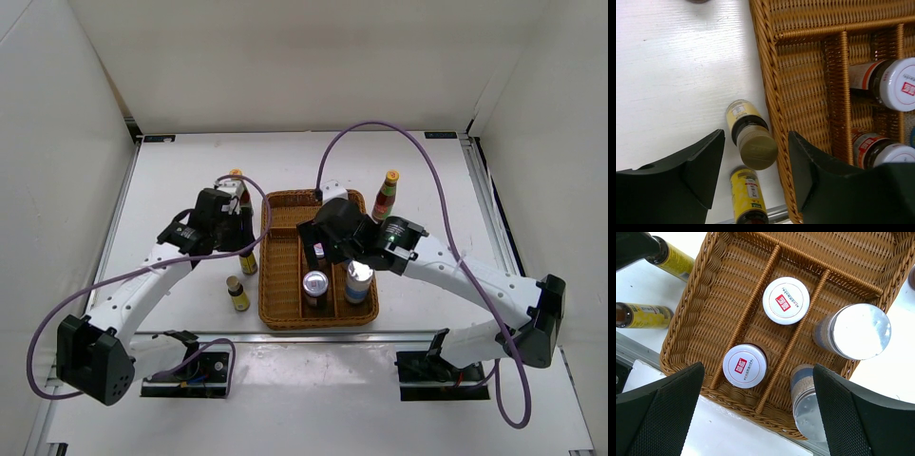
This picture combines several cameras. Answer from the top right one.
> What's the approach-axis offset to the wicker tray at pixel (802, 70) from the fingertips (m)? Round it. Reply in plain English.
Along the tool axis, the wicker tray at pixel (802, 70) sits beyond the tool tip by 0.14 meters.
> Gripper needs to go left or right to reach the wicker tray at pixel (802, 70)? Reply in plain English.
To center on the wicker tray at pixel (802, 70), the arm must translate right.
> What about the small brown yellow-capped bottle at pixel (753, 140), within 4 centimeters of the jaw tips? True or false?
true
